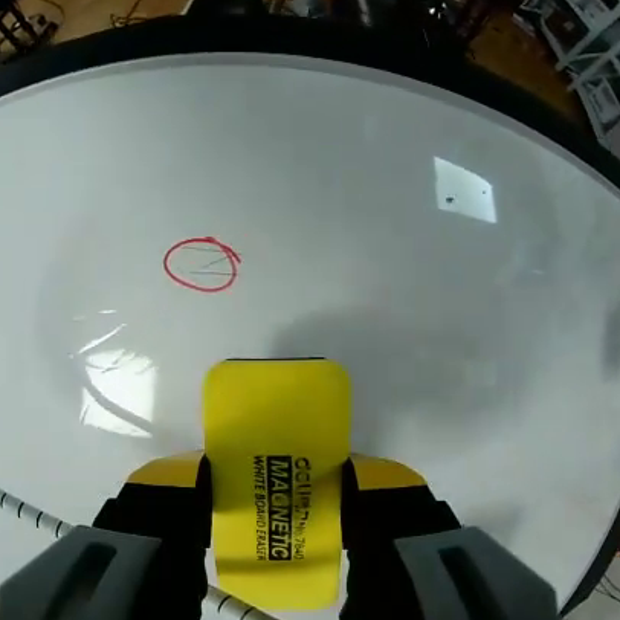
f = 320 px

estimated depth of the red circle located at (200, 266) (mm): 166
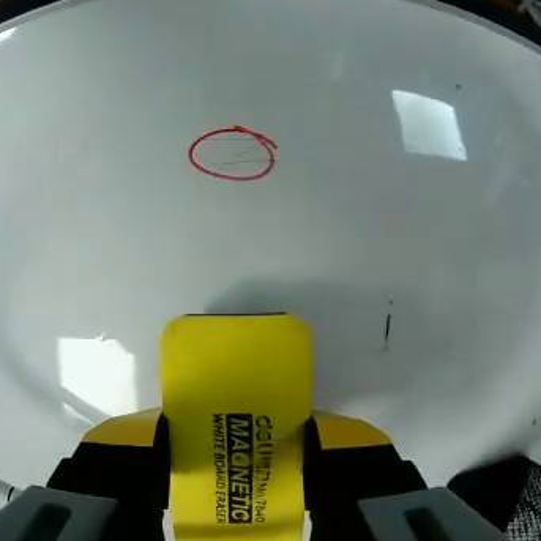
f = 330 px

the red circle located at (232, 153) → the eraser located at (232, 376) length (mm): 103
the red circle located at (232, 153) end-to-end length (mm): 42
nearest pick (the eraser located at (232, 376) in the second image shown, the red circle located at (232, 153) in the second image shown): eraser
